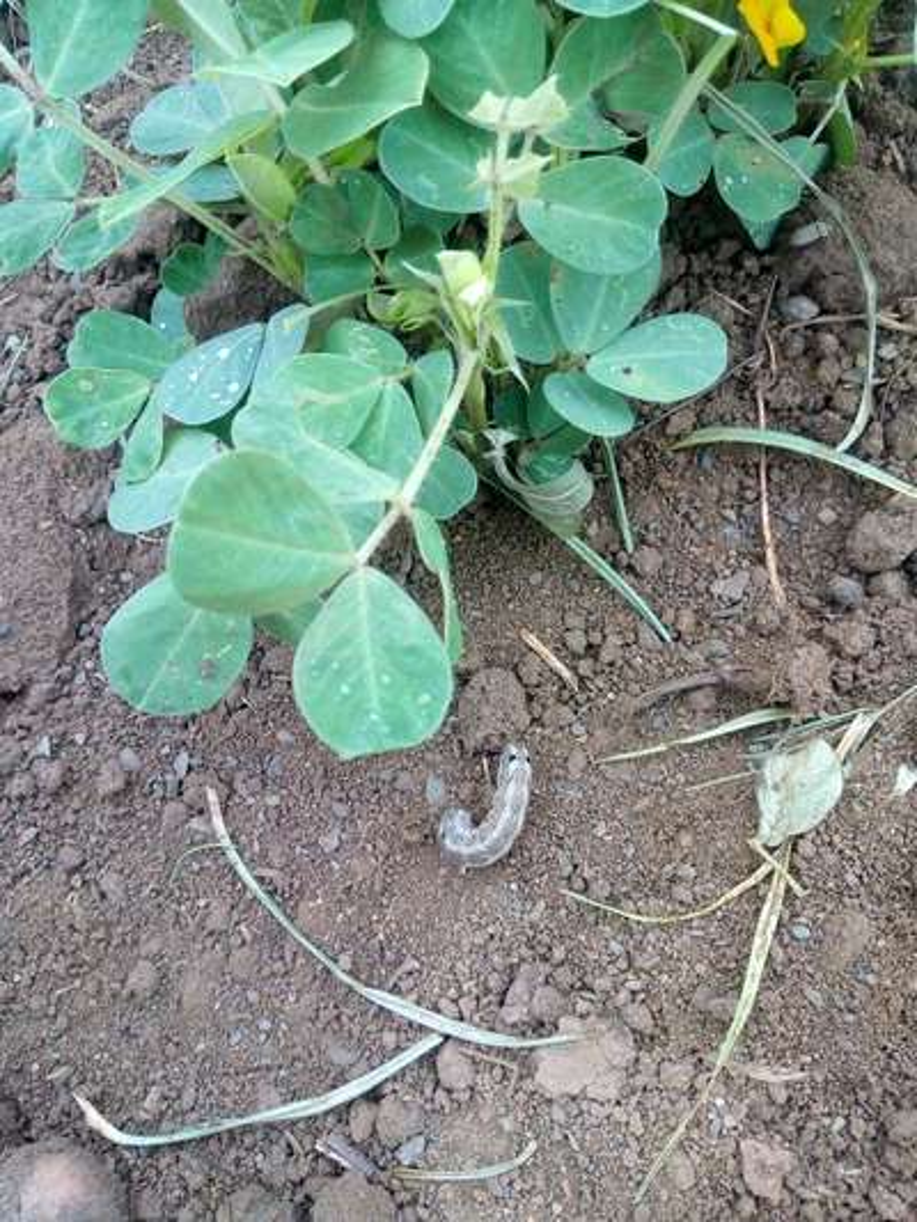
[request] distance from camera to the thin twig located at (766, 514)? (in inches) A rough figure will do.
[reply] 23
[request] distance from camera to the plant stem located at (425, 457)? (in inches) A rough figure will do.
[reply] 19
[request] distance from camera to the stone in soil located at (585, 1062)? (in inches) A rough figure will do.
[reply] 21
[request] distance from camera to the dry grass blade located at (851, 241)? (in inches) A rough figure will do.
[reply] 23
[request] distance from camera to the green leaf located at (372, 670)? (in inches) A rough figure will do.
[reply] 18
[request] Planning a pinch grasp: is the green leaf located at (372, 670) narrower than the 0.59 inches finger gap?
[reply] No
